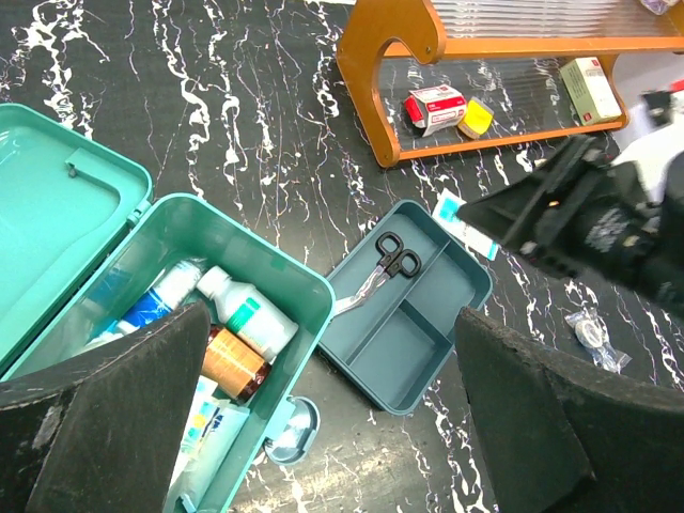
The photo places the spot at (x=491, y=462) at a depth of 4 inches.
Looking through the camera, the darker divided tray at (x=401, y=347) is about 18 inches away.
The distance from the spot at (x=25, y=338) to the darker divided tray at (x=401, y=347) is 13 inches.
In camera coordinates, the spot at (x=46, y=445) has a depth of 3 inches.
The estimated depth of the spot at (x=189, y=185) from the camera is 18 inches.
Of the spot at (x=25, y=338) and the spot at (x=221, y=107), nearest the camera position is the spot at (x=25, y=338).
